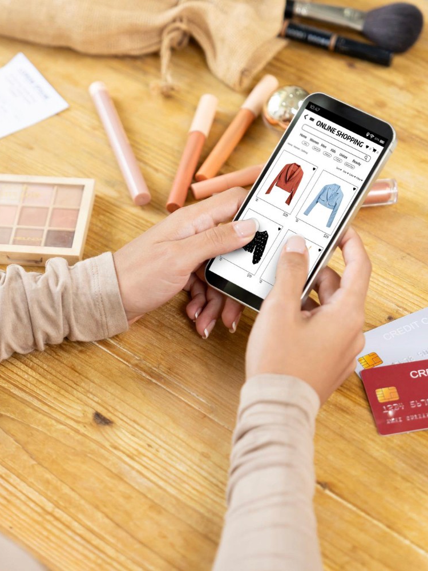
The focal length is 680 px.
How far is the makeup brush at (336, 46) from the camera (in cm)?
89.2
